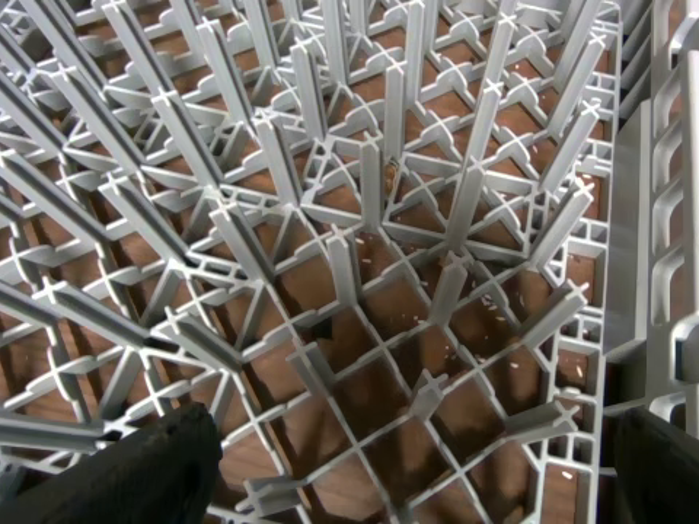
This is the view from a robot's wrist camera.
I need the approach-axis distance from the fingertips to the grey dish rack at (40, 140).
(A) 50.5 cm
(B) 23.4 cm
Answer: (B)
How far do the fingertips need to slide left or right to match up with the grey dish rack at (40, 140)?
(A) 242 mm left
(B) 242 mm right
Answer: (A)
